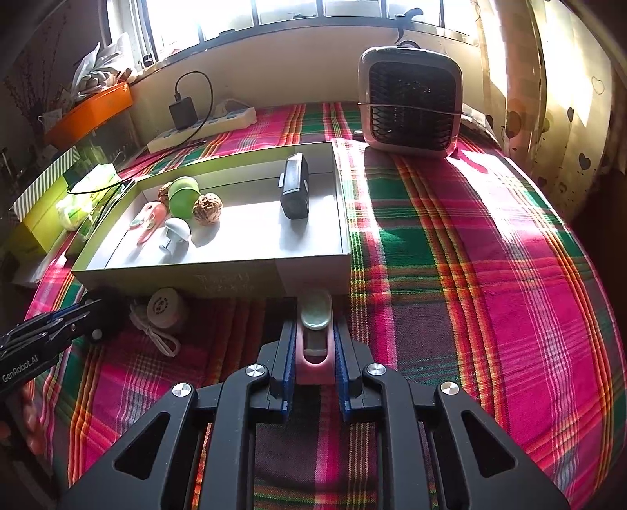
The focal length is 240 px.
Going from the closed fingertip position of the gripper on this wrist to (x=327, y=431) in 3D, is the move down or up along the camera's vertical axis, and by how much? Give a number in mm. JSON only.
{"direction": "down", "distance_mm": 46}

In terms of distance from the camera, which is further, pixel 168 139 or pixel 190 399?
pixel 168 139

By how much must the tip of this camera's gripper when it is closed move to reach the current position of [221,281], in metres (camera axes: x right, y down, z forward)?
(-0.053, -0.026, 0.004)

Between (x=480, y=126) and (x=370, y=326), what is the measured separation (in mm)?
396

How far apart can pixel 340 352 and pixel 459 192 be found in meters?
0.209

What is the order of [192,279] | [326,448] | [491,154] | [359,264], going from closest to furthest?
[326,448]
[192,279]
[359,264]
[491,154]

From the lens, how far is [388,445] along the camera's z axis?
47 mm

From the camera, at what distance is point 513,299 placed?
12.5 centimetres

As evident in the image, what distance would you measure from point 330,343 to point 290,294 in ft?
0.151

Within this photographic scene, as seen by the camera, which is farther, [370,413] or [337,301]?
[337,301]

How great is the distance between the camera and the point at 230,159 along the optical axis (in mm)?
223

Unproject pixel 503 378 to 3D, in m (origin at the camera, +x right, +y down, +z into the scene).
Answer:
(0.112, 0.067, 0.095)

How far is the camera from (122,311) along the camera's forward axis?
0.153m

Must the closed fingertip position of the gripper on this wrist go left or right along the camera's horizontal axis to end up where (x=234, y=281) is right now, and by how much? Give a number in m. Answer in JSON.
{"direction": "left", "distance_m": 0.045}

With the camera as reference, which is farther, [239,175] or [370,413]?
[239,175]

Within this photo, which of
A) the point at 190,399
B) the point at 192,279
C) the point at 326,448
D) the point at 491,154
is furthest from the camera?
the point at 491,154

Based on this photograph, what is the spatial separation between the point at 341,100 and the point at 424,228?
452 millimetres

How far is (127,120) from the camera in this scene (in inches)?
16.52

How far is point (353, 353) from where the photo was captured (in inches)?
3.51

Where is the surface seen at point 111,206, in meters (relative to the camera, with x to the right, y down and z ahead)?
(-0.296, -0.084, 0.258)

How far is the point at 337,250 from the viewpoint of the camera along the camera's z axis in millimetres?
166

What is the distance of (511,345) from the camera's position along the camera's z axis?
10.6 cm

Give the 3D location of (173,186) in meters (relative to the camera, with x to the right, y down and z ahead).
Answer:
(-0.140, -0.077, 0.206)

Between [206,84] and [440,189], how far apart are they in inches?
22.29

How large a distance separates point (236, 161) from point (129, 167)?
39.5 cm

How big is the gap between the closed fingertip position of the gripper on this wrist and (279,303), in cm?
3.0

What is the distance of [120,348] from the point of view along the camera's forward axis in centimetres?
13.2
